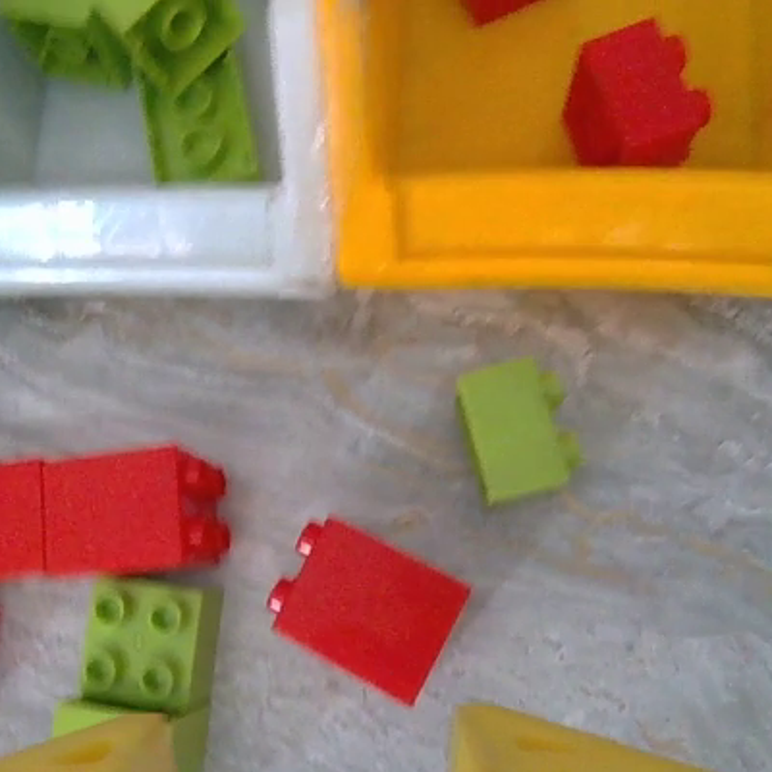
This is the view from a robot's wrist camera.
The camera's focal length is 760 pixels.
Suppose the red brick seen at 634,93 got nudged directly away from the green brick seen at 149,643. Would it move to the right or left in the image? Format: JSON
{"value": "right"}
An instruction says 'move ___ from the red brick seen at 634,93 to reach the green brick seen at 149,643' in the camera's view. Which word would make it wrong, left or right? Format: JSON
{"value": "right"}
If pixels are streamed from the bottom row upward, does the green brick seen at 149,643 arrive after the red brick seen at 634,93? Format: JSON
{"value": "no"}
